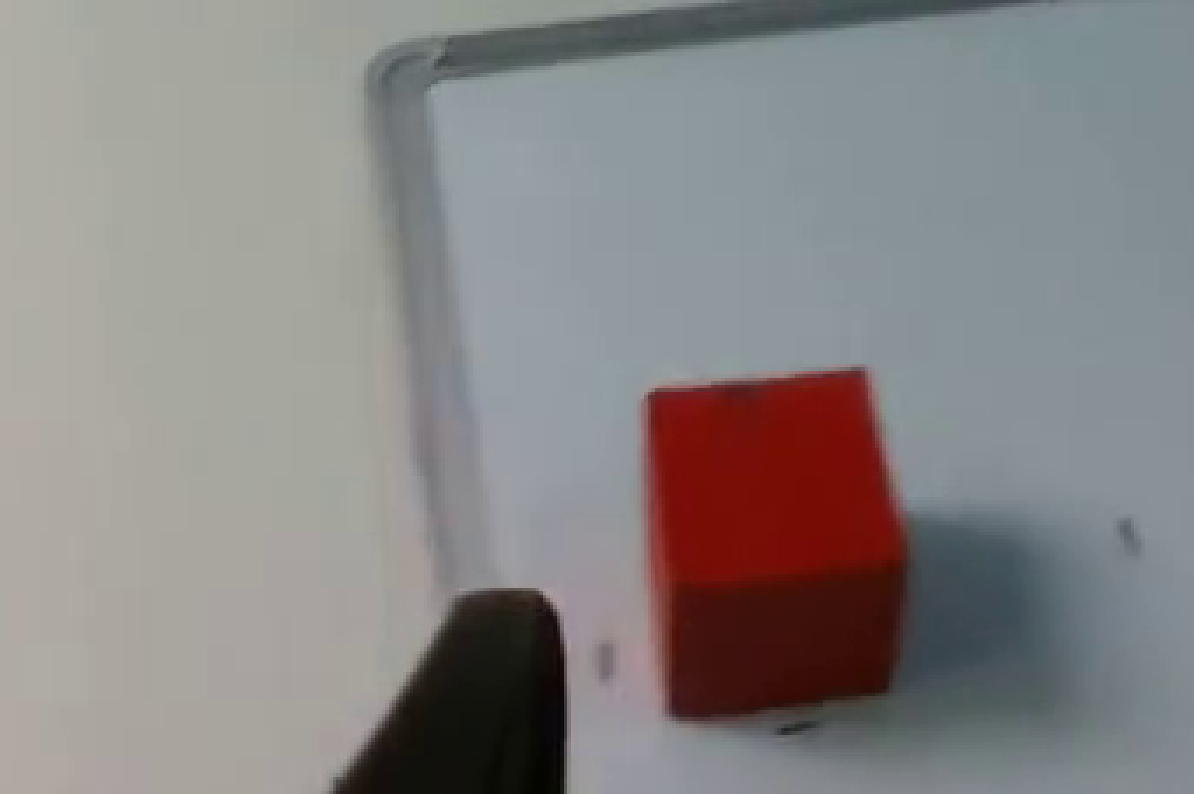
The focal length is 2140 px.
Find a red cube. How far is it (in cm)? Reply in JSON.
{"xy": [768, 536], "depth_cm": 43.1}
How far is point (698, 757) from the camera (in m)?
0.456
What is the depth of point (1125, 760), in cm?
45.7
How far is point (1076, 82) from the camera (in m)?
0.611
